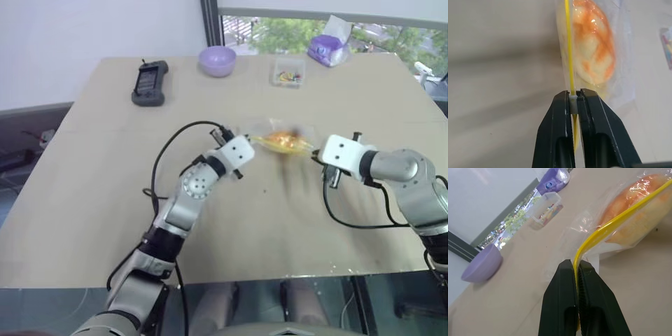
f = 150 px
[request] I want to know how far the orange snack seen at 591,40 is from the camera. Report lengths in m. Roughly is fine.
[reply] 0.14 metres
[request] I want to know how far the spot at 603,27 is from the camera. Report lengths in m. Roughly is fine.
[reply] 0.15 metres
[request] I want to know how far the spot at 490,23 is from the camera. Report lengths in m. Roughly is fine.
[reply] 0.13 metres
[request] I want to know how far the spot at 481,150 is from the camera. Report lengths in m. Roughly is fine.
[reply] 0.11 metres
[request] I want to know how far the spot at 557,120 is from the camera. Report lengths in m. Roughly is fine.
[reply] 0.07 metres
[request] I want to know how far the spot at 521,99 is from the camera. Report lengths in m. Roughly is fine.
[reply] 0.13 metres
[request] Find the real distance, not the image one, between the spot at 557,120 and the orange snack seen at 591,40. Report lengths in m. Roughly is fine.
[reply] 0.10 metres
